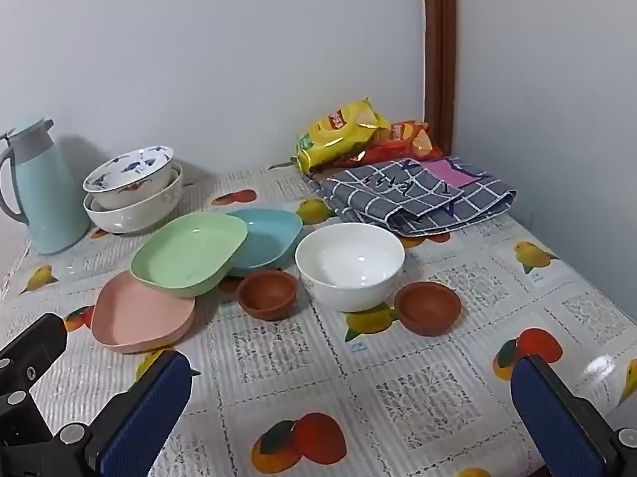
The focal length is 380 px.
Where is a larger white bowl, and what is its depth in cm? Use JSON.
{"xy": [349, 264], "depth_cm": 47.0}
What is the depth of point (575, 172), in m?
0.554
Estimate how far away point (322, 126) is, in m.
0.702
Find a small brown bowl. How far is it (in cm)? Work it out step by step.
Location: (427, 306)
Opposite edges: (396, 294), (455, 320)
Apparent size = √((455 - 396)² + (320 - 294)²) = 64 px
Physical size ≈ 7.2 cm
Distance from the camera = focal length × physical size / apparent size = 380 × 7.2 / 64 = 42.8 cm
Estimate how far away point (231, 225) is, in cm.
47.2
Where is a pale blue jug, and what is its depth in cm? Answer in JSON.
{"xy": [50, 198], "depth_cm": 50.2}
